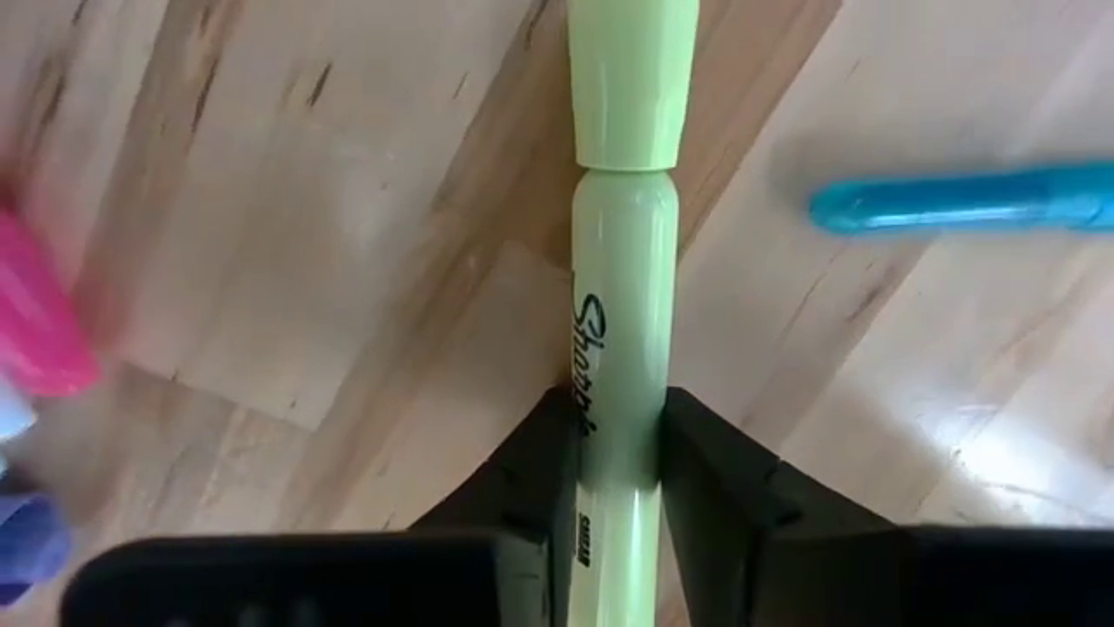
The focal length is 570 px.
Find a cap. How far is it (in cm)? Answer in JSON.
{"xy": [634, 79], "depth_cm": 7.9}
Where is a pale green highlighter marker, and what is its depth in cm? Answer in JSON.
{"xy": [624, 262], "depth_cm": 8.4}
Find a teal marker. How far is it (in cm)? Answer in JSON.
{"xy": [947, 197], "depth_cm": 10.0}
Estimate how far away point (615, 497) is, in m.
0.096
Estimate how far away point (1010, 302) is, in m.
0.117
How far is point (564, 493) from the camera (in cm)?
7.2
